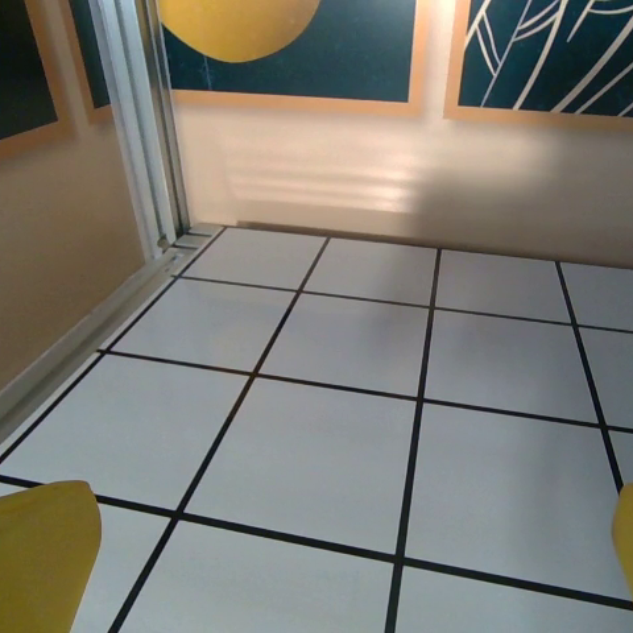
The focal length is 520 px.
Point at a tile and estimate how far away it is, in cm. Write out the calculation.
Pixel: (284, 474)
Endpoints: (220, 447), (404, 477)
Size in the image = √((404 - 220)² + (477 - 447)²) = 186 px
True size ≈ 9.4 cm
Distance = focal length × true size / size in the image = 520 × 9.4 / 186 = 26.3 cm
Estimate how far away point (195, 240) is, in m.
0.495
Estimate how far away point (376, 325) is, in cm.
36.2
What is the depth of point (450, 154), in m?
0.453
